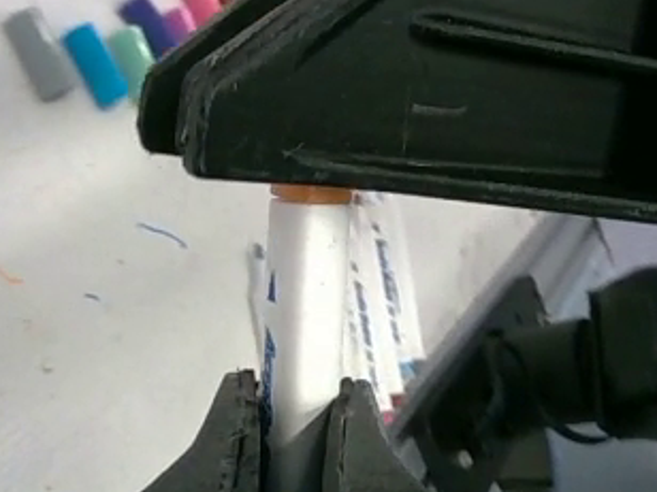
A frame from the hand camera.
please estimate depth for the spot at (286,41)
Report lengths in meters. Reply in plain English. The range from the camera to the spot at (286,41) is 0.112 metres.
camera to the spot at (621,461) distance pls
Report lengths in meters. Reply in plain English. The spot at (621,461) sits 0.669 metres from the camera.
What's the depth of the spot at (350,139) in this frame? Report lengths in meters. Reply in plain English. From the viewpoint of this photo, the spot at (350,139) is 0.120 metres away.
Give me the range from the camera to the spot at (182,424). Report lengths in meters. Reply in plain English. The spot at (182,424) is at a depth of 0.314 metres.
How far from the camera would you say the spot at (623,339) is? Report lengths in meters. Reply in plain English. Relative to the camera, the spot at (623,339) sits at a depth of 0.427 metres.
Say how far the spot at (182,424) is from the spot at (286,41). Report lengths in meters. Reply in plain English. The actual distance between the spot at (182,424) and the spot at (286,41) is close to 0.229 metres.
